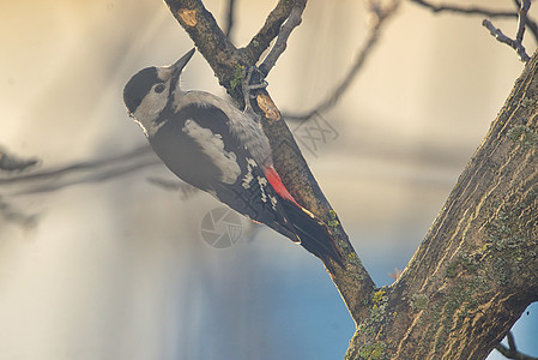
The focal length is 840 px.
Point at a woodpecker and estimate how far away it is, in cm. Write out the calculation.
Location: (219, 153)
Endpoints: (133, 76), (339, 263)
Size in pixels = √((339 − 133)² + (263 − 76)²) = 278 px
Actual size ≈ 21.3 cm
Distance = focal length × actual size ÷ size in pixels = 840 × 21.3 ÷ 278 = 64.4 cm
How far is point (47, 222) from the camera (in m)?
0.708
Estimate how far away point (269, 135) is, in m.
0.599
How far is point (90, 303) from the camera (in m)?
0.715
